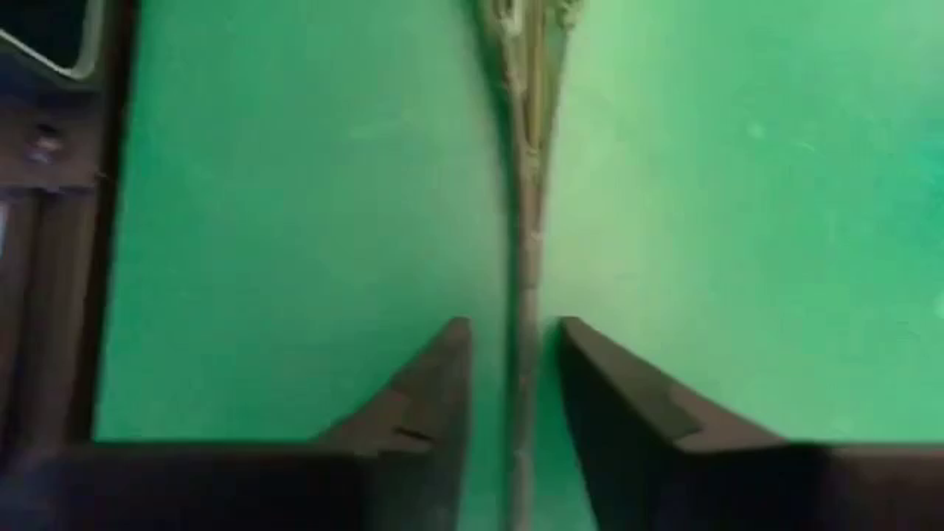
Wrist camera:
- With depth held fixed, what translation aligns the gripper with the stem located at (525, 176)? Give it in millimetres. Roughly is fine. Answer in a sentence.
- To aim the arm at the stem located at (525, 176), jog it 1 mm right and 38 mm up.
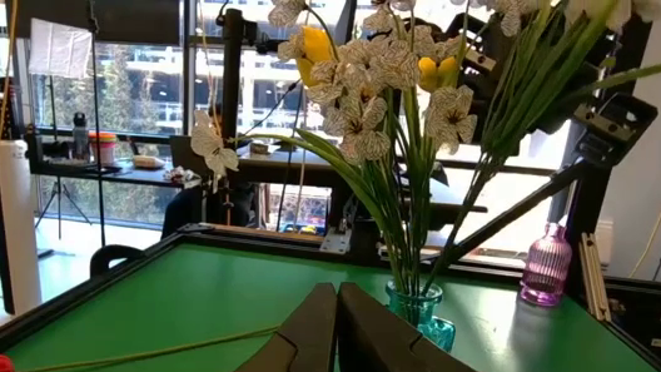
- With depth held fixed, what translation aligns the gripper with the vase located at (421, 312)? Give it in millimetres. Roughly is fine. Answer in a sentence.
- To aim the arm at the vase located at (421, 312), jog it 86 mm right and 116 mm down.
